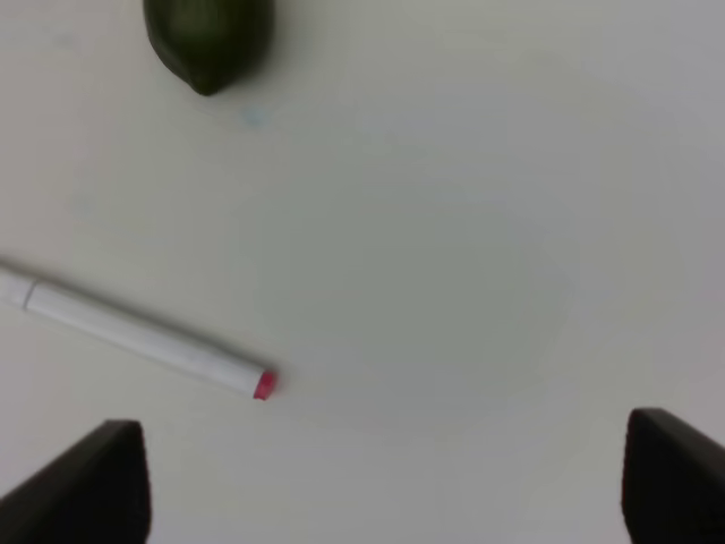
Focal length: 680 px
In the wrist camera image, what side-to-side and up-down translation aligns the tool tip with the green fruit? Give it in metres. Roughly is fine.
left 0.06 m / up 0.06 m
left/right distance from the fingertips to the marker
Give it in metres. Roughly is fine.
left 0.10 m
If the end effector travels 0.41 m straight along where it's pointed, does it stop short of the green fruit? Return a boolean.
false
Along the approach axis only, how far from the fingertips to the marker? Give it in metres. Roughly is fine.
0.17 m
